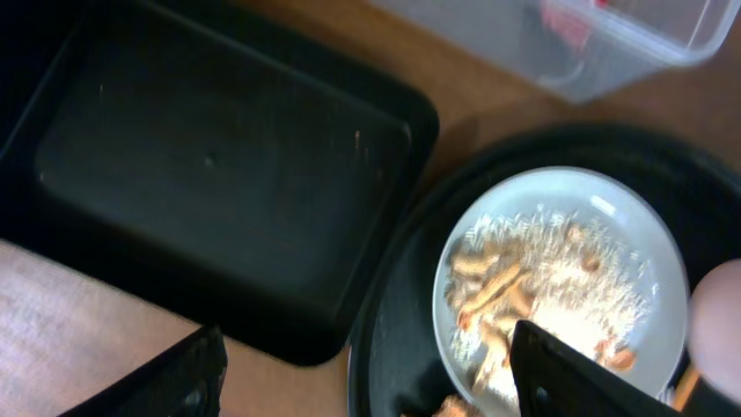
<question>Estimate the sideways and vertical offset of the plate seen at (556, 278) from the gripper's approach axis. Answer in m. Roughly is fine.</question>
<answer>Right by 0.13 meters, down by 0.09 meters.</answer>
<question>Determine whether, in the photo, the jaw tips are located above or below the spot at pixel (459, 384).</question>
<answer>Above.</answer>
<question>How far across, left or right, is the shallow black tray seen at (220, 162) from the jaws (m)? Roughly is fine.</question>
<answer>Left by 0.11 meters.</answer>
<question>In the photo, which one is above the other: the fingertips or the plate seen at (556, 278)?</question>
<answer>The plate seen at (556, 278).</answer>
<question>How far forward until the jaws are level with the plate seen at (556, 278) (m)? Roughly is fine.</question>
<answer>0.14 meters.</answer>
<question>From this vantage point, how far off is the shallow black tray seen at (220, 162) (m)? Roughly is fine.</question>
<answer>0.26 meters.</answer>
